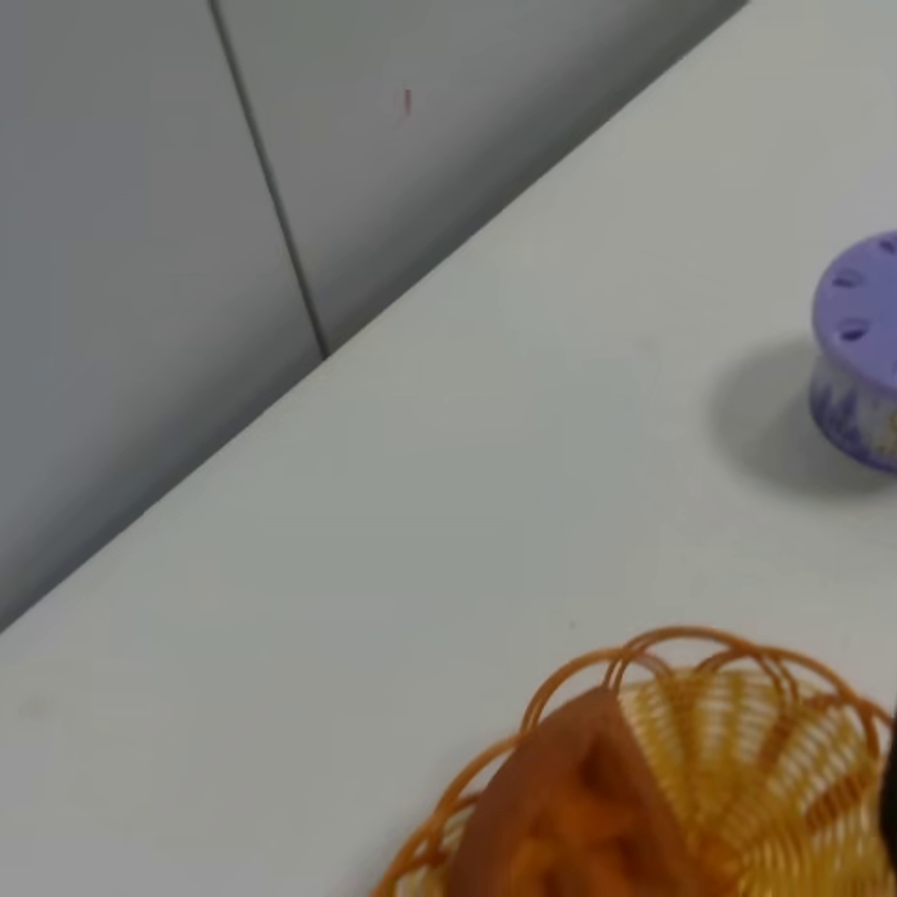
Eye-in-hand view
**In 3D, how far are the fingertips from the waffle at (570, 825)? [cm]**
19.6 cm

